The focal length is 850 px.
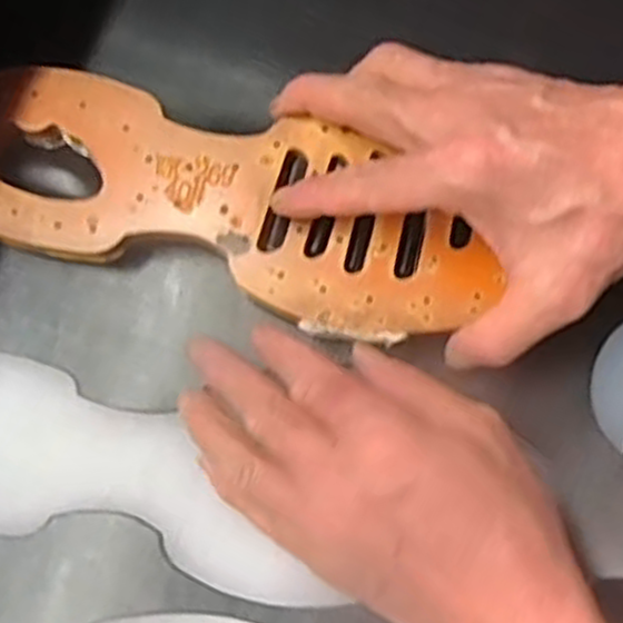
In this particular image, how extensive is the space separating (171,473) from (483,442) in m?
0.14

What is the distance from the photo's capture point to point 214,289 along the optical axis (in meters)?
0.38

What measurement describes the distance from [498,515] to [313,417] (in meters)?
0.08

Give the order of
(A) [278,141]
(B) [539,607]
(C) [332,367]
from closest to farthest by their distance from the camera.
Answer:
(B) [539,607] < (C) [332,367] < (A) [278,141]

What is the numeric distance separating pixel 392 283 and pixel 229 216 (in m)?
0.07

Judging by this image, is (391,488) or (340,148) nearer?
(391,488)

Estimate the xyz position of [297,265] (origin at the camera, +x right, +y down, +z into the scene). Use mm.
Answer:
(-6, -19, 354)

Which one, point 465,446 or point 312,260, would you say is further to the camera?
point 312,260

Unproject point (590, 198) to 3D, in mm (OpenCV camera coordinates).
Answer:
(99, -40, 299)

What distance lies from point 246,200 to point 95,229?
66mm

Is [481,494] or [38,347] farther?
[38,347]

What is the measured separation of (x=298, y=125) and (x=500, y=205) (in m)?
0.10

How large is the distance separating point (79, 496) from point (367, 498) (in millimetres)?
134

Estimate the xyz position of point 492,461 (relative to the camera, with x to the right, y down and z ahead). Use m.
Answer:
(0.066, 0.055, 0.307)

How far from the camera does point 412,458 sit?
0.984ft

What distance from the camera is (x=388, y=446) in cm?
30.3

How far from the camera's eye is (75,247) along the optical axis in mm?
366

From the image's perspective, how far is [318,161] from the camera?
36.5cm

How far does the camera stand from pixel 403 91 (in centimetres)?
34.0

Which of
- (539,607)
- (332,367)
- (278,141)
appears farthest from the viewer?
(278,141)

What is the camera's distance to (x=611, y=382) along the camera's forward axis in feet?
1.16

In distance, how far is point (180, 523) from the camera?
35.9 cm

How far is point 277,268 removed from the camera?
35.5cm
